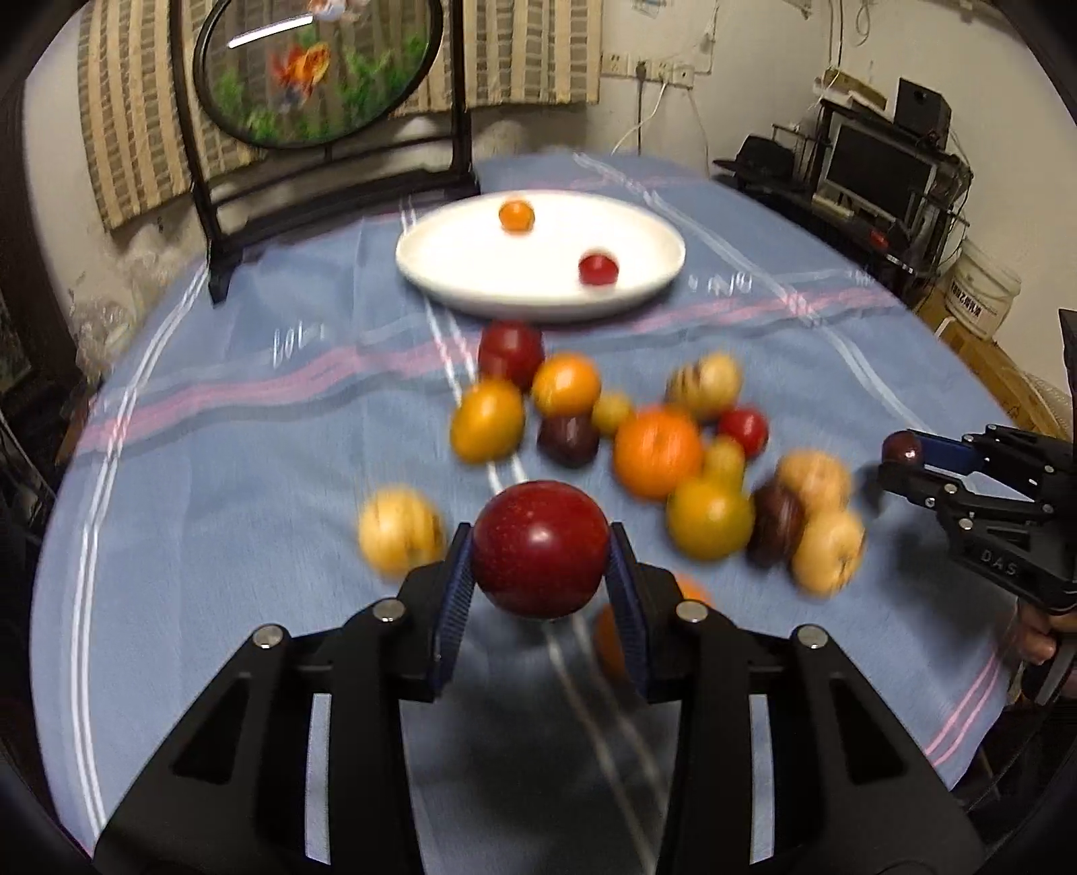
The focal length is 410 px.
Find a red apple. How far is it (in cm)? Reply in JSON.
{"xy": [538, 546], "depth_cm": 9.5}
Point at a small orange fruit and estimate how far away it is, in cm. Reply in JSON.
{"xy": [516, 216], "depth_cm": 38.5}
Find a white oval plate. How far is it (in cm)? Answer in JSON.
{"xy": [472, 269], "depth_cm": 34.5}
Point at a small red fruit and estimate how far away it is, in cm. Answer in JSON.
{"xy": [598, 269], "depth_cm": 30.3}
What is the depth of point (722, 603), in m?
0.161
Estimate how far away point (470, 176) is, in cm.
44.7
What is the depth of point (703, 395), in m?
0.210
